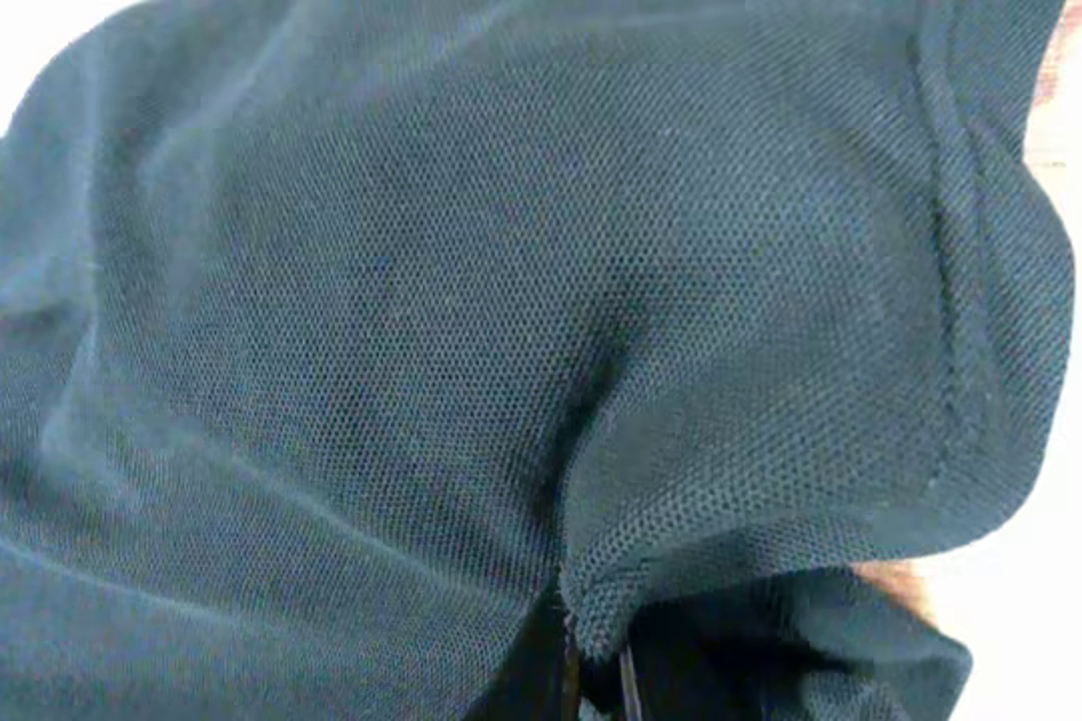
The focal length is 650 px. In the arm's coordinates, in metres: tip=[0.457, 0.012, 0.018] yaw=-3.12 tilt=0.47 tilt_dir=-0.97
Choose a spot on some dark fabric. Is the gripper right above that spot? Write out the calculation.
Dark fabric: pixel (499, 297)
Going straight down, the gripper lands at: (650, 539)
Offset right in the image ≈ -0.015 m
Offset up in the image ≈ 0.043 m
Image right, in the arm's axes = (cos(yaw), sin(yaw)) = (cos(-3.12), sin(-3.12)) = (-1.000, -0.022)
Image up, in the arm's axes = (-sin(yaw), cos(yaw)) = (0.022, -1.000)
Move = offset right × image right + offset up × image up = -0.015 × (-1.000, -0.022) + 0.043 × (0.022, -1.000) = (0.016, -0.043) m
Goal = tip + move = (0.457, 0.012) + (0.016, -0.043) = (0.473, -0.031) m
Distance to move = √(0.016² + (-0.043)²) = 0.046 m
Lined up (within 0.02 m)? 0.046 ≥ 0.02, so no
